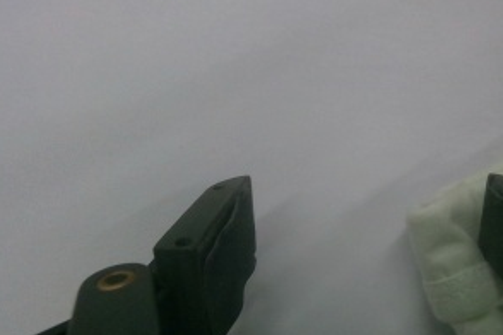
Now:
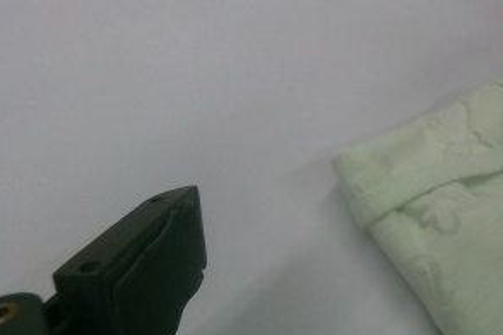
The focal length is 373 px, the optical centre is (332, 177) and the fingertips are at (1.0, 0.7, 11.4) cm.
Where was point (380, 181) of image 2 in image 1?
[475, 262]
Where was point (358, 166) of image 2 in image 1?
[445, 236]
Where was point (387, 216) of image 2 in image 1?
[481, 318]
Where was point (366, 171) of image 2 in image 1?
[456, 246]
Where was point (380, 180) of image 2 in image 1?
[478, 259]
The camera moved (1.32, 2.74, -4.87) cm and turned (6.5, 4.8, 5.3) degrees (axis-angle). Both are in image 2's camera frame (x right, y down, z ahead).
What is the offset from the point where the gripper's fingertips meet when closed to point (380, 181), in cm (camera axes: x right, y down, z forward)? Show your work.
In image 1: (475, 262)
Lens distortion: small
Corrected for the turn = (475, 262) rotated by (-6.5, -4.8, -5.3) degrees = (453, 292)
Disparity in y = 292 - 181 = 111 px
Pixels from centre = 292 - 177 = 115 px
Depth = (focal length · move down - pixels from centre · move ahead) / disparity = (373 · 2.74 - 115 · (-4.87)) / 111 = (1022.02 - (-560.05)) / 111 = 1582.07 / 111 = 14.3 cm
Right of the camera = (x - centre x) · depth / focal length = (380 - 332) · 14.3 / 373 = 1.8 cm
Down from the camera = (y - centre y) · depth / focal length = (181 - 177) · 14.3 / 373 = 0.2 cm
Offset = (right, down, depth) - fingertips = (1.8, 0.2, 14.3) - (1.0, 0.7, 11.4) = (0.8, -0.5, 2.9) cm
Between the fingers? no
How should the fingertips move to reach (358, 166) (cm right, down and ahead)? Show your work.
In image 1: (445, 236)
Lens distortion: small
Corrected for the turn = (445, 236) rotated by (-6.5, -4.8, -5.3) degrees = (421, 269)
Disparity in y = 269 - 166 = 103 px
Pixels from centre = 269 - 177 = 92 px
Depth = (focal length · move down - pixels from centre · move ahead) / disparity = (373 · 2.74 - 92 · (-4.87)) / 103 = (1022.02 - (-448.04)) / 103 = 1470.06 / 103 = 14.3 cm
Right of the camera = (x - centre x) · depth / focal length = (358 - 332) · 14.3 / 373 = 1.0 cm
Down from the camera = (y - centre y) · depth / focal length = (166 - 177) · 14.3 / 373 = -0.4 cm
Offset = (right, down, depth) - fingertips = (1.0, -0.4, 14.3) - (1.0, 0.7, 11.4) = (0.0, -1.1, 2.9) cm
Between the fingers? no
